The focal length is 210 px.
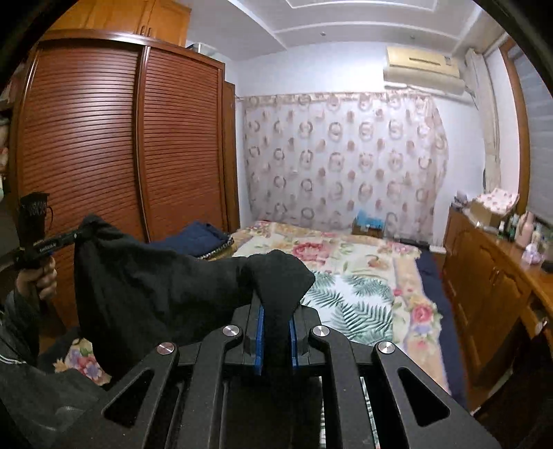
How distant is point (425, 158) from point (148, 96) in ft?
7.422

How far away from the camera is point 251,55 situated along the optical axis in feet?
6.074

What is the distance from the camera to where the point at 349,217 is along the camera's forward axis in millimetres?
2167

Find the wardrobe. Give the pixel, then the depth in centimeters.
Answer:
[104,155], 70.4 centimeters

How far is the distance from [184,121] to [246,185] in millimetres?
1485

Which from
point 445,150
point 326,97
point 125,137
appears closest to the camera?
point 125,137

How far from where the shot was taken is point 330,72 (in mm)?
1722

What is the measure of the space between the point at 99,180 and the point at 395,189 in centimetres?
230.0

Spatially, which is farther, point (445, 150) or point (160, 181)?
point (445, 150)

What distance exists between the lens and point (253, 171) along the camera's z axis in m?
2.454

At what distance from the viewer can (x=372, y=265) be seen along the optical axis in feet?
3.790

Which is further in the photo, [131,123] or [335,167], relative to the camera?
[335,167]

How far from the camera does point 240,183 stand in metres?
2.483

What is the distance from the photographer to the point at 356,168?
6.502 feet

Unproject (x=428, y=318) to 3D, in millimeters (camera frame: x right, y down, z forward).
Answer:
(649, 358, 708)

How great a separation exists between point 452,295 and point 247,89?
118.29 inches

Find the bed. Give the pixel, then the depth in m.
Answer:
(363, 301), 0.598 m

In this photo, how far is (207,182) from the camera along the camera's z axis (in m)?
1.393

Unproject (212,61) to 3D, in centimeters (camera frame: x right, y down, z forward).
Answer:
(-46.2, -124.4, 112.5)
